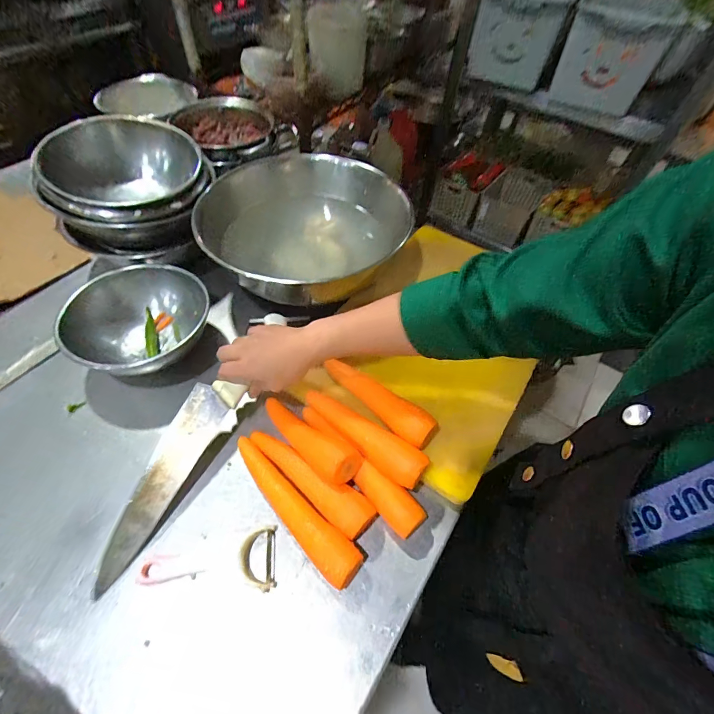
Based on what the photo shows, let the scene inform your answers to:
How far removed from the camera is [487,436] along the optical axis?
0.469 meters

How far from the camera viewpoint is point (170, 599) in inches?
14.90

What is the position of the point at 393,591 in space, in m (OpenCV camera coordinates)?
(0.040, 0.254, 0.389)

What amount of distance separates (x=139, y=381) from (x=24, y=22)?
229.0 centimetres

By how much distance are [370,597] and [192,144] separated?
2.325 ft

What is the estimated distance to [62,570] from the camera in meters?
0.390

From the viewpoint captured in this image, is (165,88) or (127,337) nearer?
(127,337)

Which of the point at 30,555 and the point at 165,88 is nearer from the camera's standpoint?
the point at 30,555

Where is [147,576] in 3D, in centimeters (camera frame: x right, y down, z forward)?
(-22.2, 23.2, 38.2)

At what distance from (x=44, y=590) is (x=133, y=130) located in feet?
2.148

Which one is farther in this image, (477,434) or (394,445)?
(477,434)

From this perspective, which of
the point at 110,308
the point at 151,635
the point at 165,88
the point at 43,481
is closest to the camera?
the point at 151,635

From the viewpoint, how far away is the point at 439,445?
0.460 m

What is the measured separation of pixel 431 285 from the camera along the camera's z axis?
38.8cm

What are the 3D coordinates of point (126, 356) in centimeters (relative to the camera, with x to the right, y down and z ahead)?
(-33.8, -0.1, 53.1)

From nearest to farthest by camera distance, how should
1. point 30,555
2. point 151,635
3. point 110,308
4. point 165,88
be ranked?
point 151,635
point 30,555
point 110,308
point 165,88

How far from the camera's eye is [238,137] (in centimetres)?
79.4

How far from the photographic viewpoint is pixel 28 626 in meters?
0.360

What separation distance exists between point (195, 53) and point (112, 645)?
3.527ft

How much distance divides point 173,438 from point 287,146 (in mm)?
651

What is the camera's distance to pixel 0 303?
60.4 centimetres

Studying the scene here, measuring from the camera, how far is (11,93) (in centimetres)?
191.4

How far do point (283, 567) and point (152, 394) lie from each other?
30.0 cm
